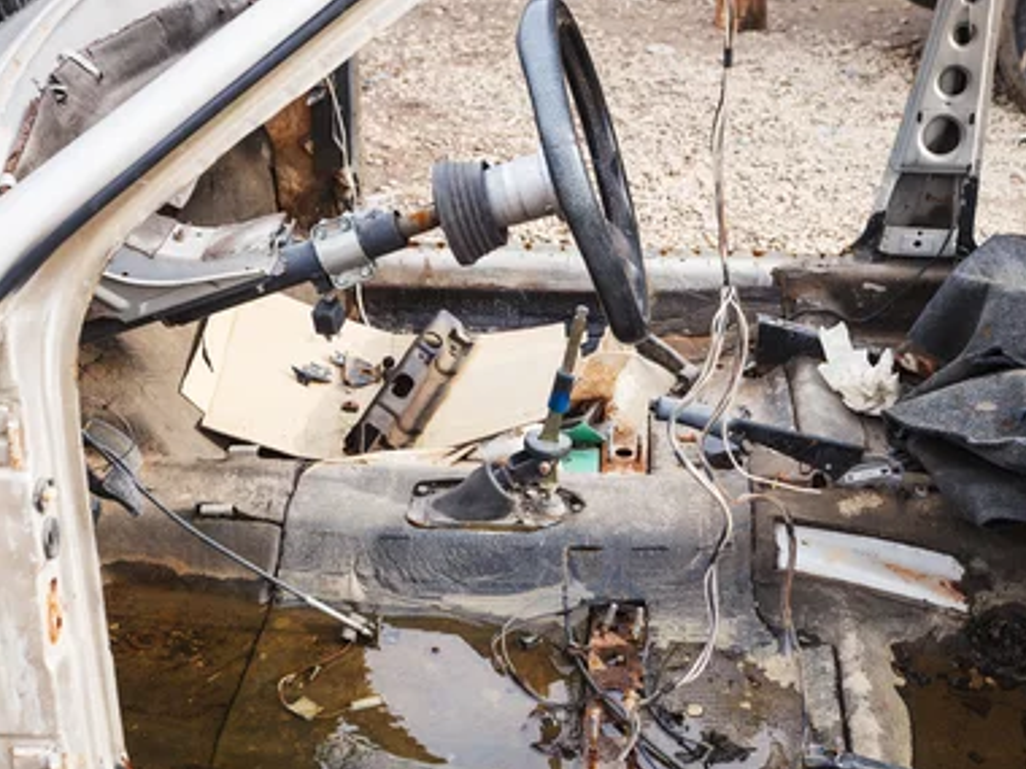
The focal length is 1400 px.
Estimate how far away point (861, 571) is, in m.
2.744
